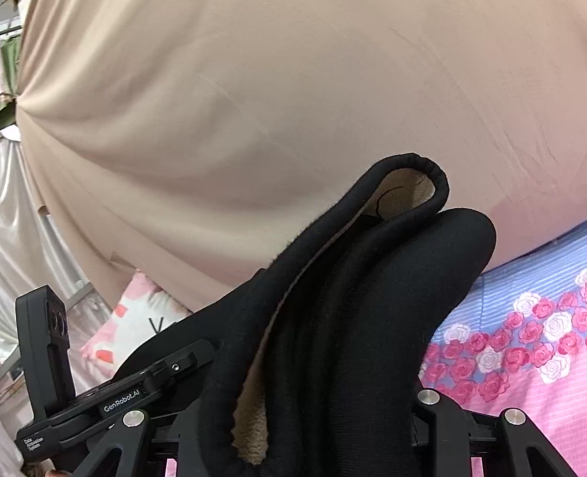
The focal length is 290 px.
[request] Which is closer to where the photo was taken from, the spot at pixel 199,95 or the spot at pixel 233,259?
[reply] the spot at pixel 199,95
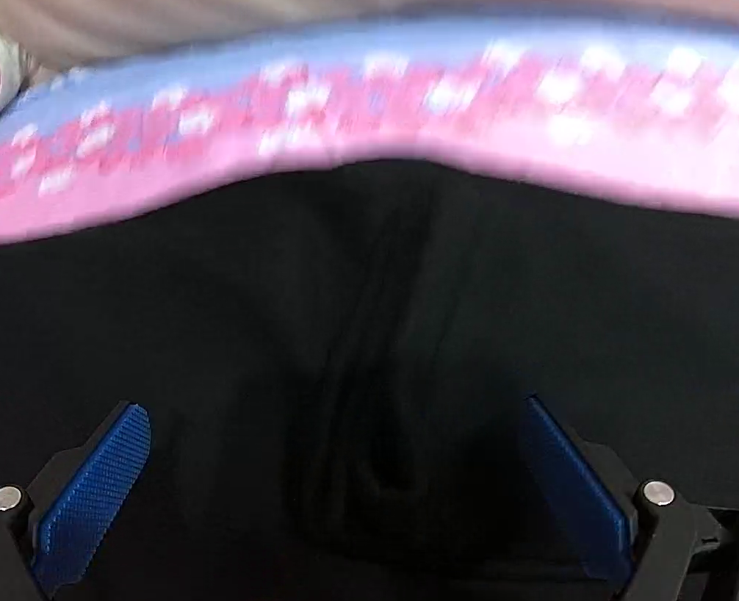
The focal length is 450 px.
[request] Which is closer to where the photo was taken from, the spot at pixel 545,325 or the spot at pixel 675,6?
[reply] the spot at pixel 545,325
